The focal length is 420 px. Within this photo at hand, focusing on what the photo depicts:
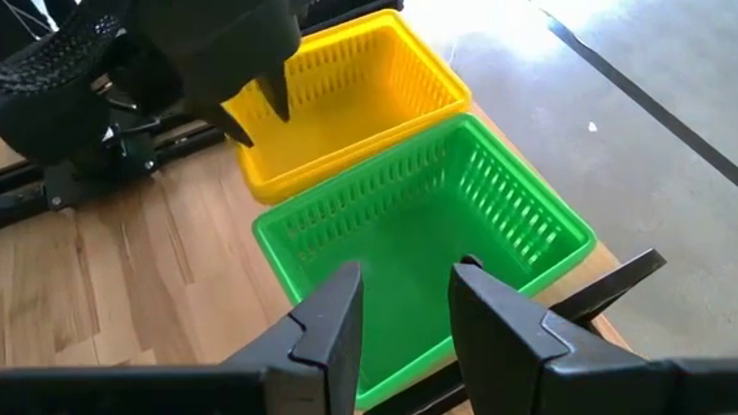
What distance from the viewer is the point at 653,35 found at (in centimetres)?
198.3

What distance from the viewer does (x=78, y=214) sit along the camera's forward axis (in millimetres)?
497

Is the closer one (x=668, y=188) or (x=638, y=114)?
(x=668, y=188)

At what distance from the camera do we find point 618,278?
251mm

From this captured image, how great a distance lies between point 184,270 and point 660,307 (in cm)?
139.8

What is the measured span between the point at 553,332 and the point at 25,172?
0.64 meters

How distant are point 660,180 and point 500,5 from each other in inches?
46.52

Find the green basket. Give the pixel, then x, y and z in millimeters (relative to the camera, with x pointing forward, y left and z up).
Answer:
[425,230], at (294, -39, -16)

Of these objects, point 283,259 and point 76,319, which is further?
point 76,319

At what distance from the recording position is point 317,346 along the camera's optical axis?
63 millimetres

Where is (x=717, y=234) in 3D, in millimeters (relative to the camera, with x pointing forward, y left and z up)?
(1422, -1182, -91)

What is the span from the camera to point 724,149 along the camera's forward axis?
1.61 metres

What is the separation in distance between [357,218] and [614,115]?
1.81 meters

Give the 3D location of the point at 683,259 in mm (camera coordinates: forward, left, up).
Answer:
(1378, -1033, -169)

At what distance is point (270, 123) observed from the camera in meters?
0.37

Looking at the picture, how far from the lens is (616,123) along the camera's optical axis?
169.6 cm

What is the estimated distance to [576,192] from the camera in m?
1.52

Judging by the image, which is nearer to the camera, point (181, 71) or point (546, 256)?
point (181, 71)
